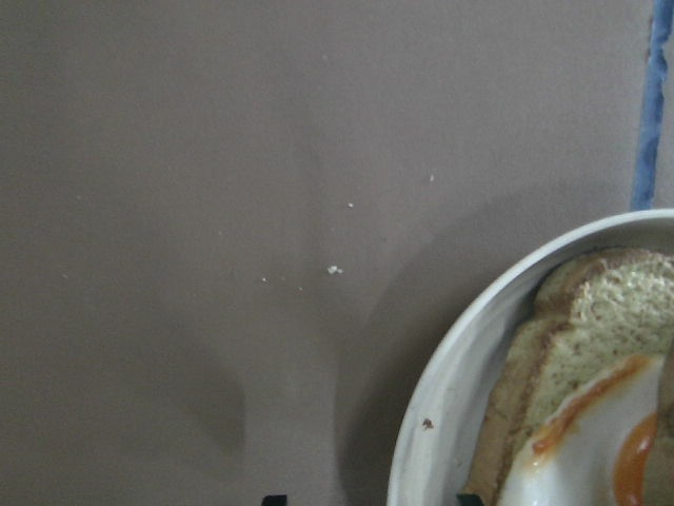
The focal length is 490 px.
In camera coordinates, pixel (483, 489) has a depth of 160 millimeters.
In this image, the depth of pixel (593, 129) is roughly 189 millimeters.
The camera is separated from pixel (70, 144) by 159 millimeters.
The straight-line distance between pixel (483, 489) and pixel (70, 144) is 175 millimeters.
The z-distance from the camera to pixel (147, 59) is 161 millimeters.
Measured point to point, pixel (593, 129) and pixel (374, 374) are 127 millimeters apart.
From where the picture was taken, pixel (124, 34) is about 159 millimeters away.
